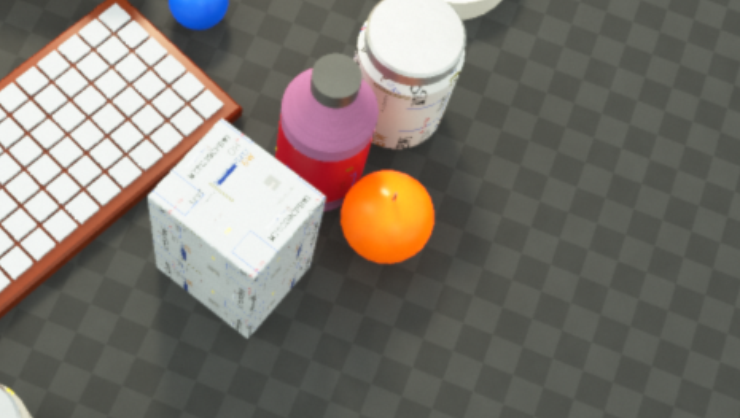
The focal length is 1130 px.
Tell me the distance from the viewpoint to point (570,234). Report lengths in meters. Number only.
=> 0.800
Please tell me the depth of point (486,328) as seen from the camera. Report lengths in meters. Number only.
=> 0.764
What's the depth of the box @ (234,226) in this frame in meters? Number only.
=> 0.643
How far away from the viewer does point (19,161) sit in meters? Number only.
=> 0.750
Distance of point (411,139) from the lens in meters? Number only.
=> 0.792
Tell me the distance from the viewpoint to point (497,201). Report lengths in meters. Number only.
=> 0.803
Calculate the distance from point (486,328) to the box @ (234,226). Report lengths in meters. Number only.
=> 0.209
